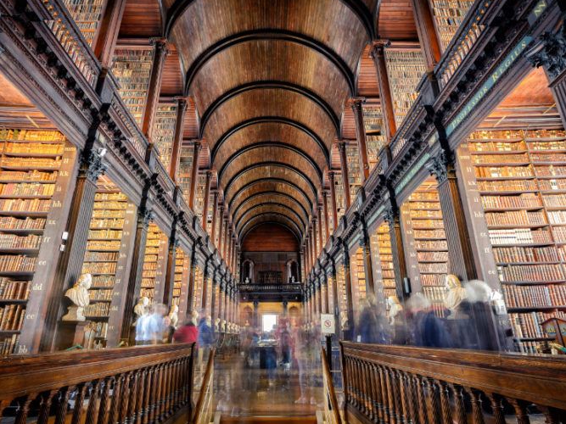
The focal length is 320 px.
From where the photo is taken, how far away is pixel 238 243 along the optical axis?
24.9m

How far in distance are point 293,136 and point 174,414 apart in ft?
47.1

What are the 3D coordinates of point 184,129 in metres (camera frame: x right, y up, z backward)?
(-3.70, 3.10, -11.93)

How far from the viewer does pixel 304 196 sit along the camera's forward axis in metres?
20.9

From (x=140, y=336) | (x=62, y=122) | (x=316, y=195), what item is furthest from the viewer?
(x=316, y=195)

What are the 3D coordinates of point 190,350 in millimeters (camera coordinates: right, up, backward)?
(-1256, -1881, -4282)

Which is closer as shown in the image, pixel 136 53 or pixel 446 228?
pixel 446 228

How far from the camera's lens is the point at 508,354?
1.39 m

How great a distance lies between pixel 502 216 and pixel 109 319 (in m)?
6.95

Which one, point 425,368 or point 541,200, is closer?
point 425,368

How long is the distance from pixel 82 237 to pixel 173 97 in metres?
6.45

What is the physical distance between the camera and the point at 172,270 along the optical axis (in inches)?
324

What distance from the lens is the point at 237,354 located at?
15370 millimetres

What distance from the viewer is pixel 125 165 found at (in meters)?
5.99

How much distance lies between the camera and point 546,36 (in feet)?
9.83

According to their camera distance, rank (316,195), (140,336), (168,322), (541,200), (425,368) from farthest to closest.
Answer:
(316,195) → (168,322) → (140,336) → (541,200) → (425,368)

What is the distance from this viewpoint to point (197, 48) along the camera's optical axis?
10066 millimetres

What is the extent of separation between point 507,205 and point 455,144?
1.38 m

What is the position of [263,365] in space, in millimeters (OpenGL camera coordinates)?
(-565, -4426, -9113)

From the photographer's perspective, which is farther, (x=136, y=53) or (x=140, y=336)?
(x=136, y=53)

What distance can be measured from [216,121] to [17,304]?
10.6 m

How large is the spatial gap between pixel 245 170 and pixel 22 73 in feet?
50.5

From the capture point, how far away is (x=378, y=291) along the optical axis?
7.88m
